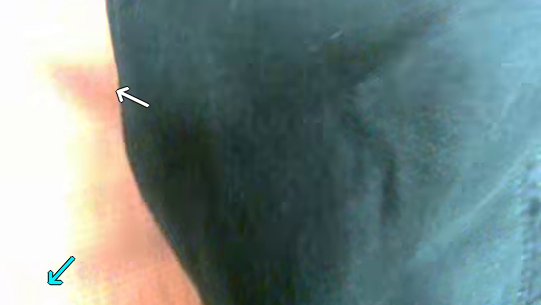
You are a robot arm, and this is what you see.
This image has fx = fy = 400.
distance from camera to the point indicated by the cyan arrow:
9.8 cm
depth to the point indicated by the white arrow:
10.4 cm
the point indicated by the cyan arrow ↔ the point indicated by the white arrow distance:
4.8 cm
